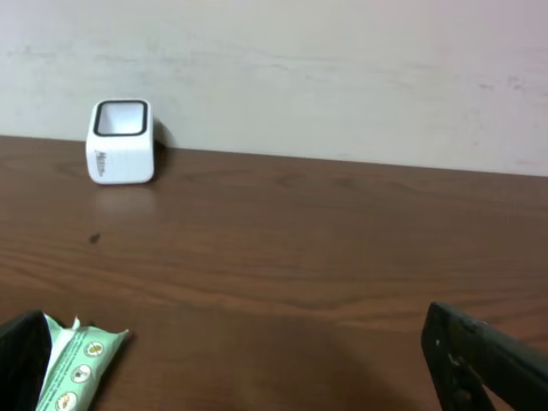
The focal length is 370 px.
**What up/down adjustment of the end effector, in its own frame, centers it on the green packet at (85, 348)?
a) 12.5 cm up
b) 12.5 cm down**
b) 12.5 cm down

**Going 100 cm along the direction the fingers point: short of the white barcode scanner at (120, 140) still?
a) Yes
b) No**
b) No

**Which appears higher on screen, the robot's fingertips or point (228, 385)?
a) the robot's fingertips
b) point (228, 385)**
a) the robot's fingertips

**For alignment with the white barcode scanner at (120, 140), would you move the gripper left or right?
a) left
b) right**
a) left

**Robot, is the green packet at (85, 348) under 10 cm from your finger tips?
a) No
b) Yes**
a) No

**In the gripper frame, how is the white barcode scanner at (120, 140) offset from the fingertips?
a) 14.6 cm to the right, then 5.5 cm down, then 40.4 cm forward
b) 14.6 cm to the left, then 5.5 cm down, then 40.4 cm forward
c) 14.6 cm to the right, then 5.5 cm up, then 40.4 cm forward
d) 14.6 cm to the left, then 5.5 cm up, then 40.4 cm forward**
b) 14.6 cm to the left, then 5.5 cm down, then 40.4 cm forward

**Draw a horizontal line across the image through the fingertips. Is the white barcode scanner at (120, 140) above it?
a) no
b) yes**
b) yes

